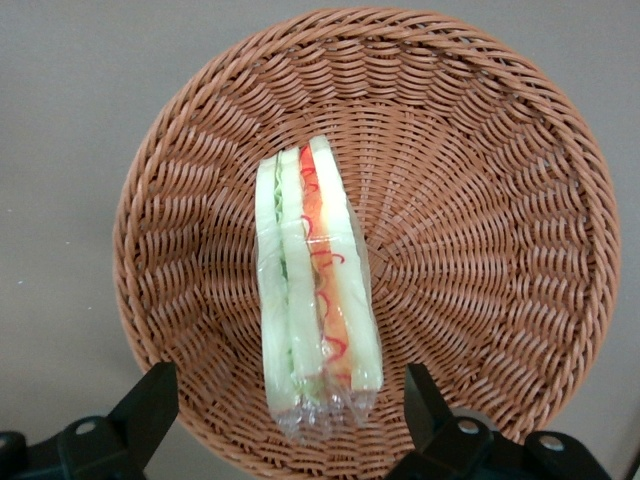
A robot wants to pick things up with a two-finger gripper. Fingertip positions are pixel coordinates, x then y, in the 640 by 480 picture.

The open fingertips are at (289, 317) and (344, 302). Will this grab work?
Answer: No

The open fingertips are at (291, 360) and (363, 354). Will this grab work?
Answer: No

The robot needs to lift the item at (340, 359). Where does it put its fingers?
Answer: [[230, 325], [396, 269]]

